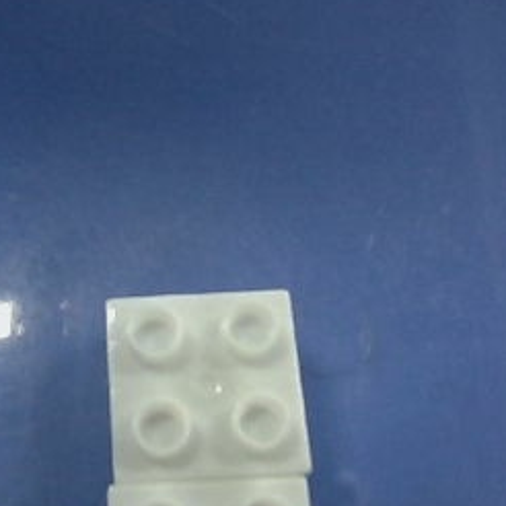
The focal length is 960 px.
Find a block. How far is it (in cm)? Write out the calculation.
Location: (206, 402)
Endpoints: (109, 392), (300, 381)
Size in pixels = sqrt((300 - 109)**2 + (392 - 381)**2) = 191 px
Physical size ~ 3.2 cm
Distance from the camera = focal length * physical size / size in pixels = 960 * 3.2 / 191 = 16.1 cm
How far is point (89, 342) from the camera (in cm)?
18.4
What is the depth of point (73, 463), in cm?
17.5
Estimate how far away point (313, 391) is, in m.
0.180
